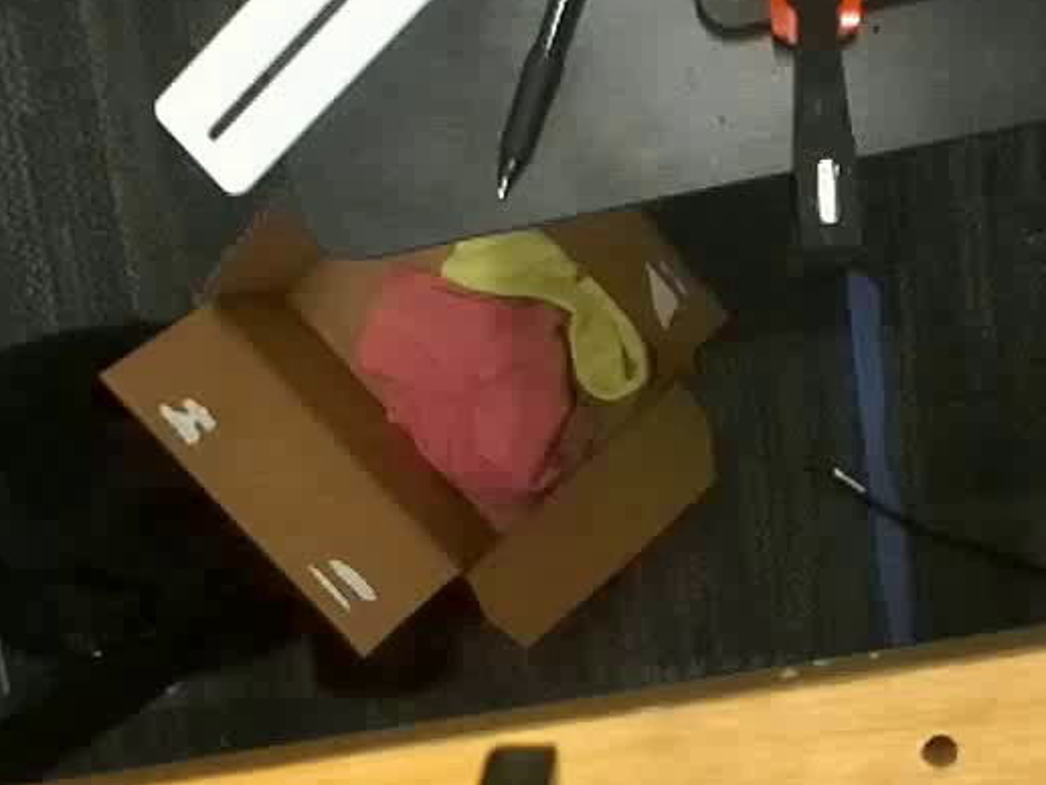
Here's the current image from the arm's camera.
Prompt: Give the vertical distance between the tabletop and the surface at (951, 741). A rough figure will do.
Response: 0 inches

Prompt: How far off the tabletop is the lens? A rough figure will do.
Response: 15 inches

